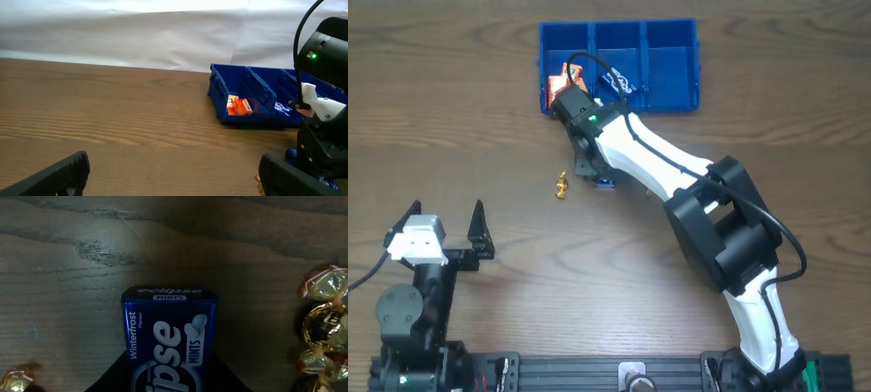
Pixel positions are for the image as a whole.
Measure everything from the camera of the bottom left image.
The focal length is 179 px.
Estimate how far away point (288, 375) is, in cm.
10.5
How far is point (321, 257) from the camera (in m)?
0.089
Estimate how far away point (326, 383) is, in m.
0.097
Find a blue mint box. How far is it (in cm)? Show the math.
Location: (169, 340)
Edge pixels: (126, 339), (212, 339)
Size in pixels = 212 − 126 = 86 px
Physical size ≈ 3.6 cm
Depth = focal length × physical size / size in pixels = 179 × 3.6 / 86 = 7.5 cm
